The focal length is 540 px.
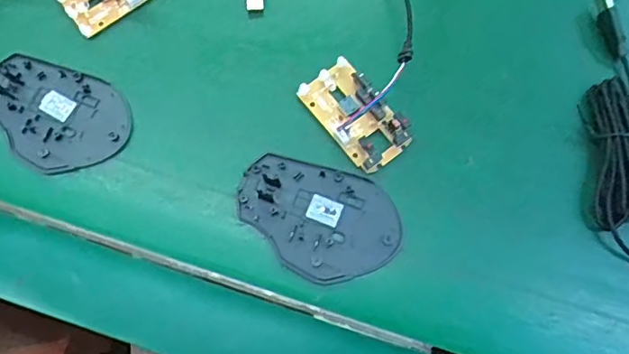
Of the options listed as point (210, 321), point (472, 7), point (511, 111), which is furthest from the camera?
point (472, 7)

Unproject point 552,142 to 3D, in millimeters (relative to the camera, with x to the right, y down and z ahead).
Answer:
(173, -25, 389)

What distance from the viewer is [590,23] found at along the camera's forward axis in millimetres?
401

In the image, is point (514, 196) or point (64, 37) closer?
point (64, 37)

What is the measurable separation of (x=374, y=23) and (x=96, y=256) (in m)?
0.259

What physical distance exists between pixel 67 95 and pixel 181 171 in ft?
0.335

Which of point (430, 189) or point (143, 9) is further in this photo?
point (430, 189)

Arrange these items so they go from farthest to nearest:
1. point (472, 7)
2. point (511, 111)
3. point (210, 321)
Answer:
point (472, 7) → point (511, 111) → point (210, 321)

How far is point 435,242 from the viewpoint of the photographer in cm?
55.9

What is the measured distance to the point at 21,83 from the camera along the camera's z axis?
388 mm

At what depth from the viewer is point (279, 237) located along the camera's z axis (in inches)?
13.92

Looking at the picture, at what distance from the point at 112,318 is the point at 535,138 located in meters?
0.325

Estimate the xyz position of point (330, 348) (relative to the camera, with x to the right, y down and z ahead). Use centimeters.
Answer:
(1.0, 10.6, 33.3)

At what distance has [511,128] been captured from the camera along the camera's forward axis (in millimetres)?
436

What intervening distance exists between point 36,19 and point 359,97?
9.72 inches

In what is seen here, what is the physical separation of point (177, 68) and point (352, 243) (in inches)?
7.07

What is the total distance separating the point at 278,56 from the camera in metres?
0.396

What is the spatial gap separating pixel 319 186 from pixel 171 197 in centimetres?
10.1

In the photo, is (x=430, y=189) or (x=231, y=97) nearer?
(x=231, y=97)

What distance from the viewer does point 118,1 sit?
1.331ft

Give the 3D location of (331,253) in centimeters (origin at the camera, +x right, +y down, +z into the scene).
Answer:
(1.1, 5.0, 35.0)

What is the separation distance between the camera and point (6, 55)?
394 mm

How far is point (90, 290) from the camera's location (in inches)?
13.52
